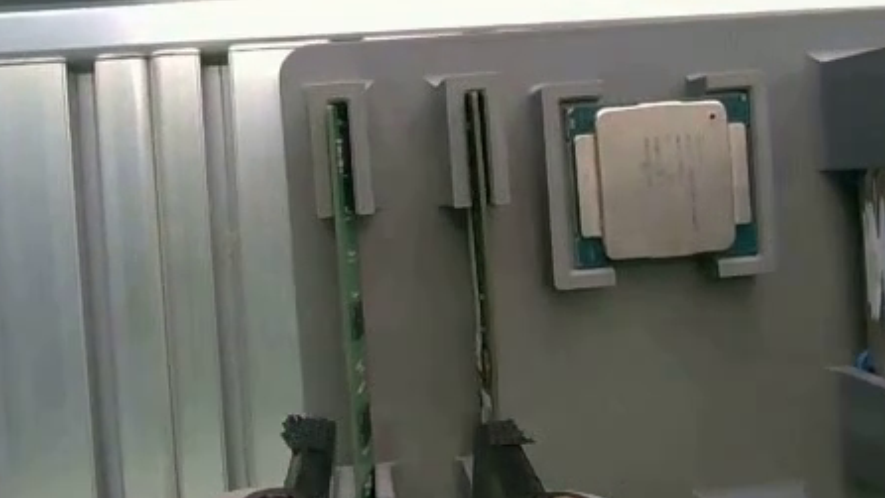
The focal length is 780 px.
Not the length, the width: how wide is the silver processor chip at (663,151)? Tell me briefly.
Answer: About 3.8 cm.
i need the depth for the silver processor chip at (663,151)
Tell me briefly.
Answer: I'd estimate 21.7 cm.
